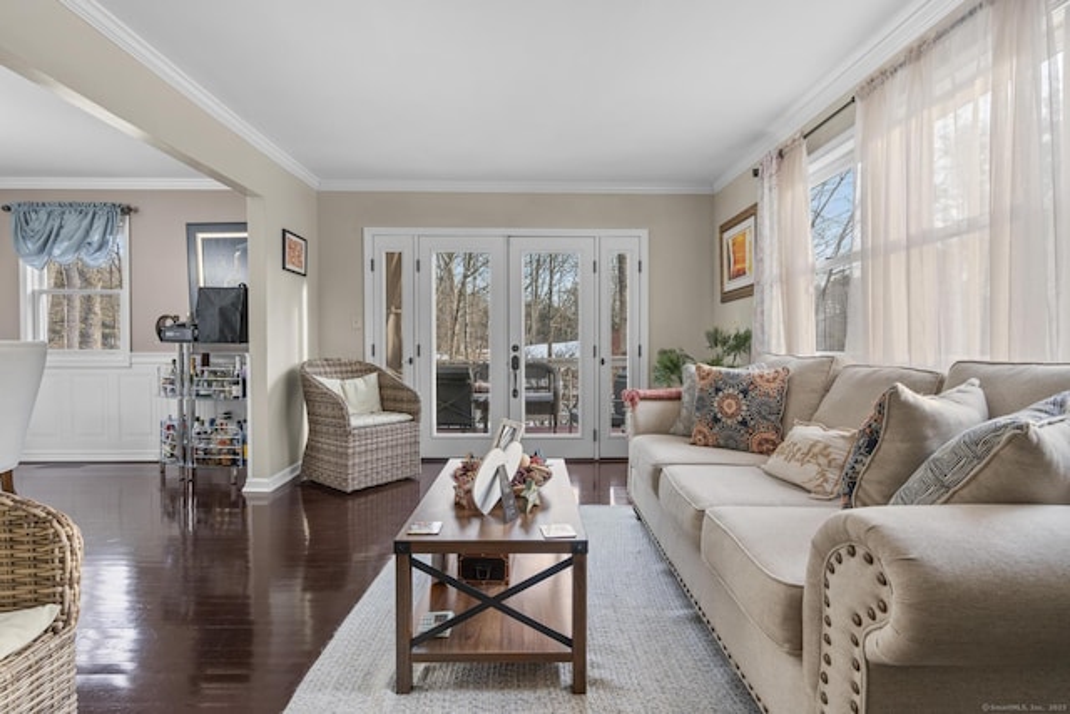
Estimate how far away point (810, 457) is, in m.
2.143
